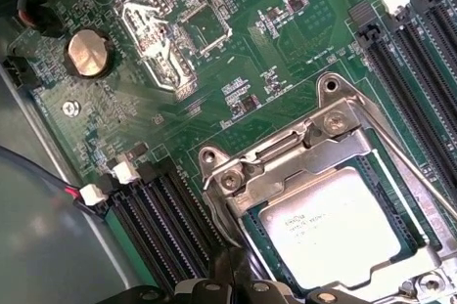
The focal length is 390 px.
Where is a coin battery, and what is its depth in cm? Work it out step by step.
Location: (87, 51)
Edge pixels: (78, 31), (102, 74)
Size in the image = sqrt((102 - 78)^2 + (74 - 31)^2) = 49 px
Real size ≈ 2.1 cm
Distance = focal length * real size / size in the image = 390 * 2.1 / 49 = 16.7 cm
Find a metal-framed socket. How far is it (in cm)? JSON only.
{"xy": [277, 161], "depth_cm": 15.0}
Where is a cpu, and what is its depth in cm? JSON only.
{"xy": [331, 229], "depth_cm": 14.6}
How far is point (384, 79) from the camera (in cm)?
13.5
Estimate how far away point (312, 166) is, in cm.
14.5
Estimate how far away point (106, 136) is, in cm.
17.8
